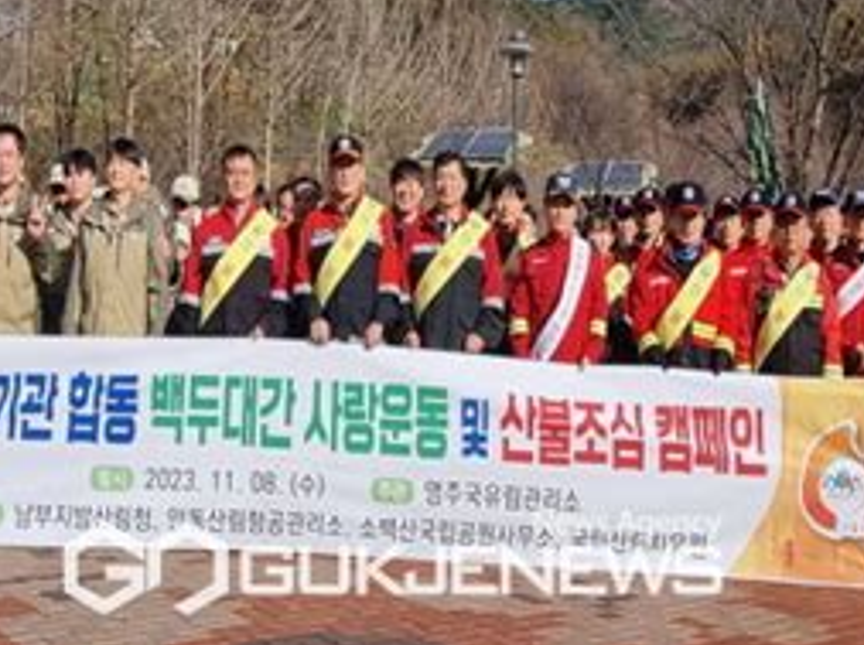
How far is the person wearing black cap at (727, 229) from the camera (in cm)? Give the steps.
Opposite edges: (725, 197), (728, 254)
Physical size ≈ 30.5 cm
Apparent size = √((728 − 725)² + (254 − 197)²) = 57 px
Focal length ≈ 1340 px
Depth = focal length × physical size / apparent size = 1340 × 30.5 / 57 = 717.0 cm
